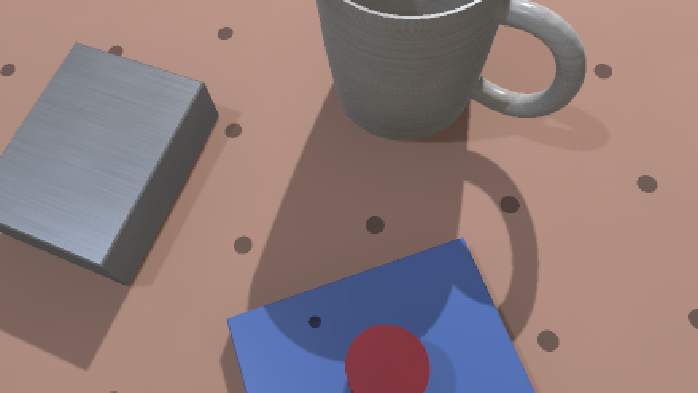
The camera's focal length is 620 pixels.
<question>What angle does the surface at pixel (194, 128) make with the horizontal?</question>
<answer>Around 90°.</answer>
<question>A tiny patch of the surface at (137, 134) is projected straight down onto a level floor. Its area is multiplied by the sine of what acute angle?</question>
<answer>Around 90°.</answer>
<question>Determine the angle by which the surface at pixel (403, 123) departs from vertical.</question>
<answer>Around 5°.</answer>
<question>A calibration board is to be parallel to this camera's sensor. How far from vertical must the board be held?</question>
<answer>Around 67°.</answer>
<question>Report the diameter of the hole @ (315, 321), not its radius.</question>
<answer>Around 0.5 centimeters.</answer>
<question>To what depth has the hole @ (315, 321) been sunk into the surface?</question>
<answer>Around 0.9 centimeters.</answer>
